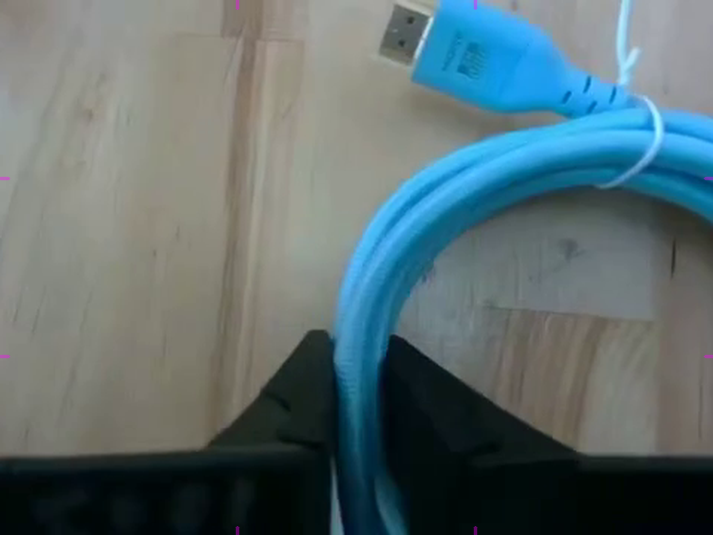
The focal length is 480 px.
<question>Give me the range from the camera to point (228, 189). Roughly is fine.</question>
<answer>About 11 cm.</answer>
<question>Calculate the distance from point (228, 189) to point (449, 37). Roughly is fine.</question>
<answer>About 6 cm.</answer>
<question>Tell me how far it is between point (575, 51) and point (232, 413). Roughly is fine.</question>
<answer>About 12 cm.</answer>
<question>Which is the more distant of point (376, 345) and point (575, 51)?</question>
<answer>Point (575, 51).</answer>
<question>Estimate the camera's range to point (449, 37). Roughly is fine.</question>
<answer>About 10 cm.</answer>
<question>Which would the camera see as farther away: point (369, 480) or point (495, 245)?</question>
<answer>Point (495, 245).</answer>
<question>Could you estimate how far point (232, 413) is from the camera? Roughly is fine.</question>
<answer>About 10 cm.</answer>
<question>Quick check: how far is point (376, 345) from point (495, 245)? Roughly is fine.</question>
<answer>About 4 cm.</answer>
